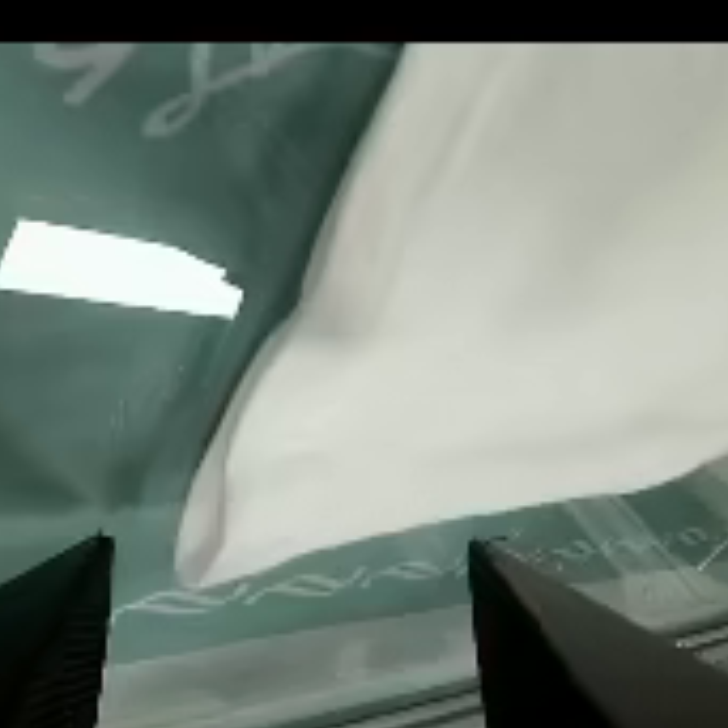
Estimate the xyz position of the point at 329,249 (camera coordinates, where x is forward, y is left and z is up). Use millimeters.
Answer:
(159, 5, 18)

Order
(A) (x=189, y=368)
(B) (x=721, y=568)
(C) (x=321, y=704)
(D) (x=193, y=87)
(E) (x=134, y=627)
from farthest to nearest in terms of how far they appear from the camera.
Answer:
1. (B) (x=721, y=568)
2. (C) (x=321, y=704)
3. (E) (x=134, y=627)
4. (A) (x=189, y=368)
5. (D) (x=193, y=87)

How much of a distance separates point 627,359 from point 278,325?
10.5 cm

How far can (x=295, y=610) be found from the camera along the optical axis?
0.240 metres

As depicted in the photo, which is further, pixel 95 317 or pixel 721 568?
pixel 721 568

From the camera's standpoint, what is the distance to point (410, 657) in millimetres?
301

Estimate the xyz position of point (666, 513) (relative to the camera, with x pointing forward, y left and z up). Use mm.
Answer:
(328, -96, -47)

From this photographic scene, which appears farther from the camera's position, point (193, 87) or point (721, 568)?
point (721, 568)

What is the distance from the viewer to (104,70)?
0.395ft

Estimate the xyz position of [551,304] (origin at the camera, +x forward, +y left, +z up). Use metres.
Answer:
(0.208, -0.037, 0.012)

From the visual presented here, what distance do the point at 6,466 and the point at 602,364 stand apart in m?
0.136

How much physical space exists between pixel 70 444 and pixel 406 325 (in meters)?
0.064

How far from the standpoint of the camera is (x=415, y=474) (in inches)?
8.86

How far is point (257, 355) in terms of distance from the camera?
0.554 ft

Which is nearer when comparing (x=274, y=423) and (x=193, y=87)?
(x=193, y=87)

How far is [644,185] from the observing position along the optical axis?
7.71 inches

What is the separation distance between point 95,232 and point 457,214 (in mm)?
65

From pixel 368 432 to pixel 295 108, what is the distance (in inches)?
3.15

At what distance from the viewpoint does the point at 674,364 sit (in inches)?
10.05

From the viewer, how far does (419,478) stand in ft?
0.749

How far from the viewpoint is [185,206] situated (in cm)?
14.0

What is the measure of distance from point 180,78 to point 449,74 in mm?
43

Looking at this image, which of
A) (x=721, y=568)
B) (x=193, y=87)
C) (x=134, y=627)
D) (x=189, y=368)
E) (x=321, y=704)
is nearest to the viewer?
(x=193, y=87)
